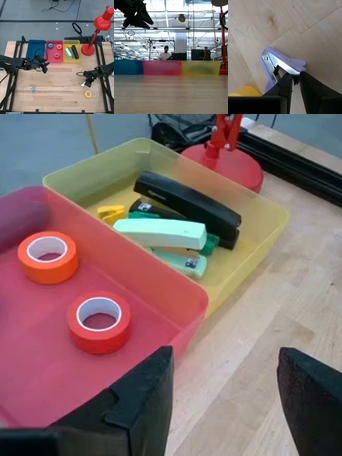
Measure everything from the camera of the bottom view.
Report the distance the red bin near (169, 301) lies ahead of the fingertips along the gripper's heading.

About 0.229 meters, forward only.

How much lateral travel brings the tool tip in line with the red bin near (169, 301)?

About 0.035 meters to the left, I think.

